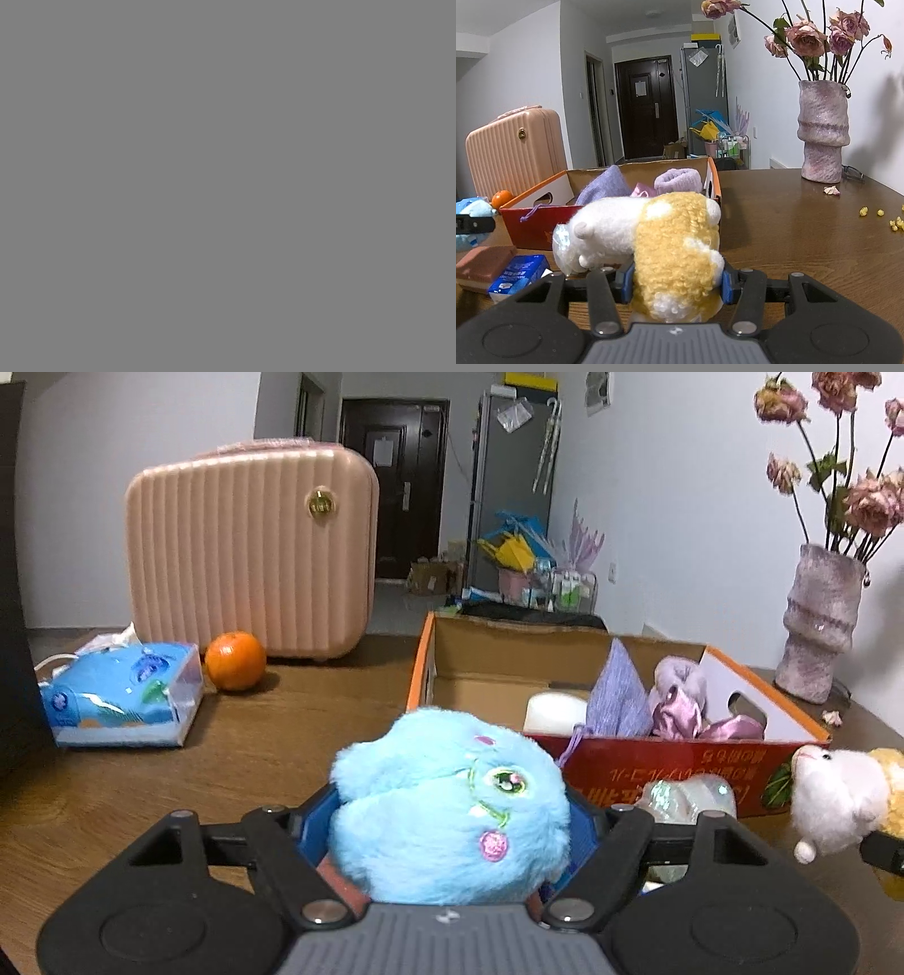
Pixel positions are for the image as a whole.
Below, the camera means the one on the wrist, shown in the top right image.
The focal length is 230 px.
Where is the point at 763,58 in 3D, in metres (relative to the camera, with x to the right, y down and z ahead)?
(0.559, -0.838, 1.341)

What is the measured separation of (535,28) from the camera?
2.119 meters

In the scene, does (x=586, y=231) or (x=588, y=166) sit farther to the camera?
(x=588, y=166)

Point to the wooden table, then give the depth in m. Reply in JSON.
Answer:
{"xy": [818, 253], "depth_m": 0.240}

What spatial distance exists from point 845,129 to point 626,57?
478.1 centimetres

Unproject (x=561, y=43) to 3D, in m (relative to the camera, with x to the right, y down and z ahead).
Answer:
(-1.450, -1.775, 2.261)

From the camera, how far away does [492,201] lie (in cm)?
44.4

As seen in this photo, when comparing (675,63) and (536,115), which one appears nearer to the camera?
(536,115)

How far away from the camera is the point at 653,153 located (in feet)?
16.071

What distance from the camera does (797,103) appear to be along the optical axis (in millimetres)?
1002

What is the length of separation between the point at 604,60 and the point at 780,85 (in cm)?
378.0

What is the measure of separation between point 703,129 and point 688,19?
2.560 meters

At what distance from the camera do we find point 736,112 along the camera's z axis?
2.406 metres

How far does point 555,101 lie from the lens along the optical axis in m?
2.443

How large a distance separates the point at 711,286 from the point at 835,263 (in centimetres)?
20.7

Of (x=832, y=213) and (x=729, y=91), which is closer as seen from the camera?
(x=832, y=213)

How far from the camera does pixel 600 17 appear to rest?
2972 millimetres

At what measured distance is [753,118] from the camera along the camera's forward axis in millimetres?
1833
